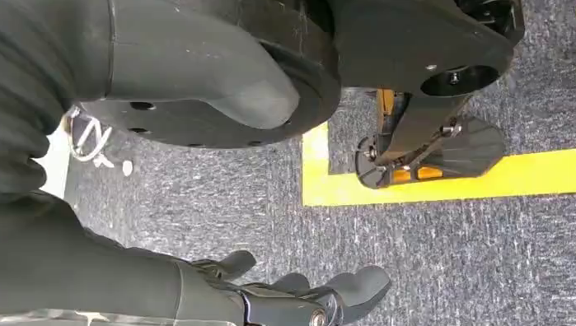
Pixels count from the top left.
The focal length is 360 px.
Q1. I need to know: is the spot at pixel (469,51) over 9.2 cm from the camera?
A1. yes

